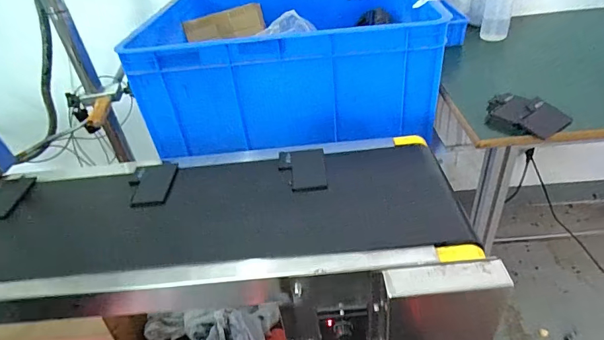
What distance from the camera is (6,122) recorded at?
1.475m

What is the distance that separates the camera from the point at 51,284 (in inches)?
26.18

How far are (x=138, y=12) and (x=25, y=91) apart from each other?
2.799 ft

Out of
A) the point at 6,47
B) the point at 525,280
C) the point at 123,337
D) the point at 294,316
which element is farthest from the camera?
the point at 6,47

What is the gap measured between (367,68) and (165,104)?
0.389 metres

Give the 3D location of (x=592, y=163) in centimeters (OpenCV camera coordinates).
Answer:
(111.1, -2.7, 145.7)

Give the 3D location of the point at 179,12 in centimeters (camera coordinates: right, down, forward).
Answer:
(-31.3, -40.2, 97.3)

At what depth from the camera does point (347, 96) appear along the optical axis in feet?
2.340

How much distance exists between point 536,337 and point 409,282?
1.044 meters

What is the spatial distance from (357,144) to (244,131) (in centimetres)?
27.4

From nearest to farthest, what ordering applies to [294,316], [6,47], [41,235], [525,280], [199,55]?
[294,316], [199,55], [41,235], [525,280], [6,47]

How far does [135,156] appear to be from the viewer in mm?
1002

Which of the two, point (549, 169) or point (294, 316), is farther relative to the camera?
point (549, 169)

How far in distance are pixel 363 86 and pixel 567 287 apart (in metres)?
1.066

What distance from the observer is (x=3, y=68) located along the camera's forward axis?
144.0cm

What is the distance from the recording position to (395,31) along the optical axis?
0.638m

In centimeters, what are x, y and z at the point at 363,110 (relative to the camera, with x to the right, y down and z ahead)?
(11.8, -11.4, 73.2)

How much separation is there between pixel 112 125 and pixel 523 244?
1392 millimetres

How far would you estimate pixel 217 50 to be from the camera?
669 mm

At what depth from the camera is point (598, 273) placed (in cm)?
121.7

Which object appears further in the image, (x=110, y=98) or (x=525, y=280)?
(x=525, y=280)

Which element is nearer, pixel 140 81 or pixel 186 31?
pixel 140 81

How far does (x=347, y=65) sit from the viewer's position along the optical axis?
0.675m
